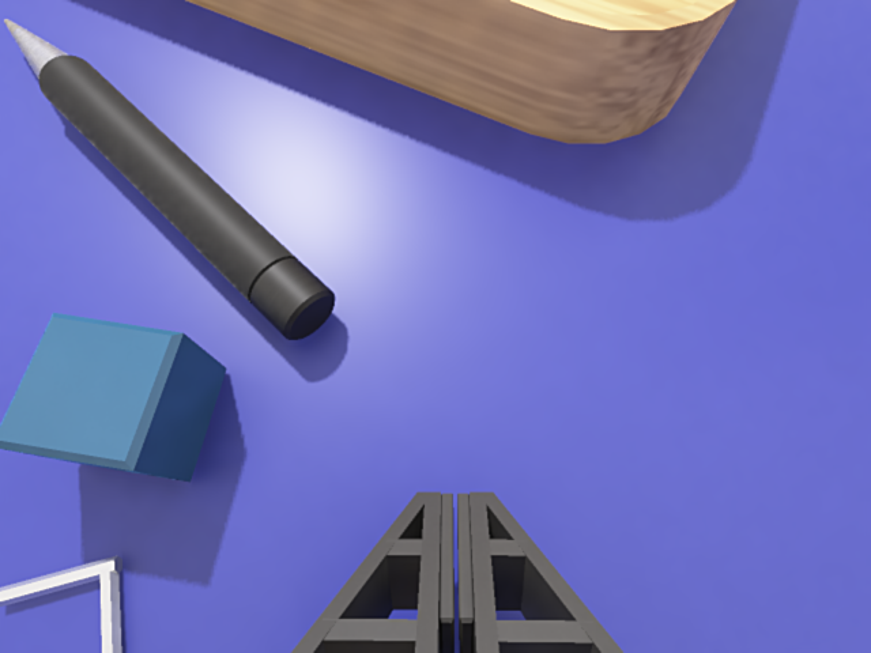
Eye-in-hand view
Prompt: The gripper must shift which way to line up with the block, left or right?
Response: Left.

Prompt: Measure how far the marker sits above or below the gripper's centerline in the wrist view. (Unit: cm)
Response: 5.0 centimeters up.

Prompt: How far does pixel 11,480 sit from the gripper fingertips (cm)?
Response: 10.3 centimeters.

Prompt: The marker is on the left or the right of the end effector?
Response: Left.

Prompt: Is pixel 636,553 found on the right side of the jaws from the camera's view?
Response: Yes.

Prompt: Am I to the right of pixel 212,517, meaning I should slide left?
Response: Yes.

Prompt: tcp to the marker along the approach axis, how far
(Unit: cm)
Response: 5.7 centimeters.

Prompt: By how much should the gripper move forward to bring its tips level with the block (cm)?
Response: 0.7 centimeters.

